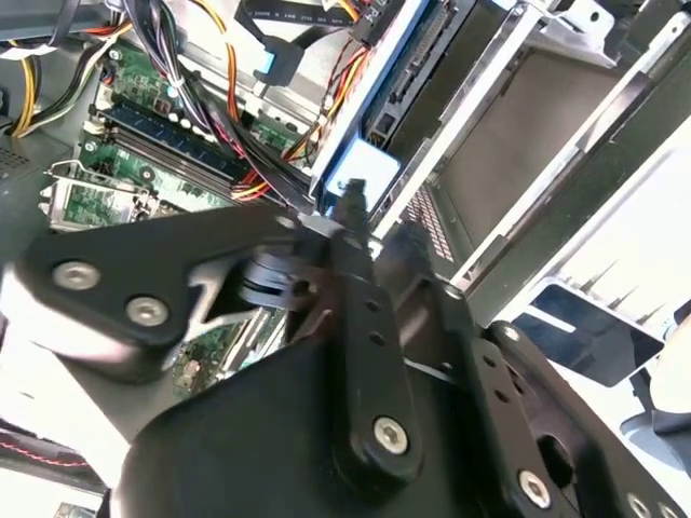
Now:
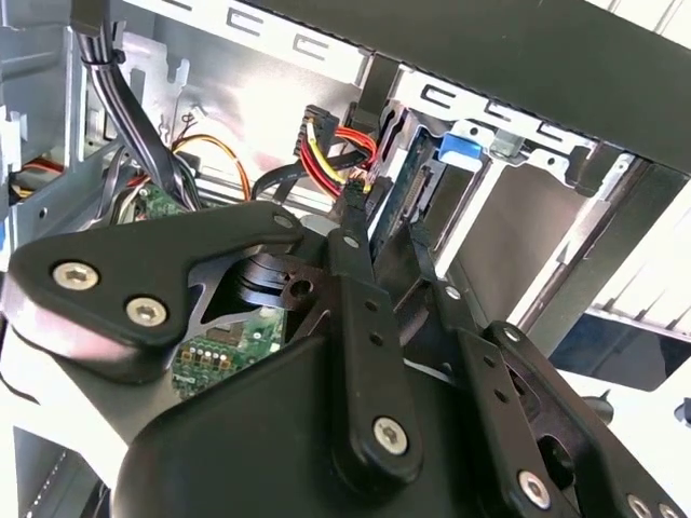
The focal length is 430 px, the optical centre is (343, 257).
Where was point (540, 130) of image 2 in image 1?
out of view
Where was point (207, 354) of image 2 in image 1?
hidden
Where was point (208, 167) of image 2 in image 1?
[194, 45]
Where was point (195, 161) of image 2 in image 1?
[181, 34]
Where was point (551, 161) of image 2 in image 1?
[594, 17]
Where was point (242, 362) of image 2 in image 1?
hidden
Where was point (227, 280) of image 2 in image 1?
on the gripper
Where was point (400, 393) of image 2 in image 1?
on the gripper
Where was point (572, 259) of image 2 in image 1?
[595, 144]
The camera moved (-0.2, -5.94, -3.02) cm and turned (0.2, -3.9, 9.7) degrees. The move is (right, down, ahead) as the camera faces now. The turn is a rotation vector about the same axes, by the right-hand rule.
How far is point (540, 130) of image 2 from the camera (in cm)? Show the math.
Match in image 1: out of view, so can't triangulate
Depth by eye ≈ 15.7 cm
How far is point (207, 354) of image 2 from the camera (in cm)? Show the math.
Match in image 1: hidden, so can't triangulate
Depth by eye ≈ 41.0 cm
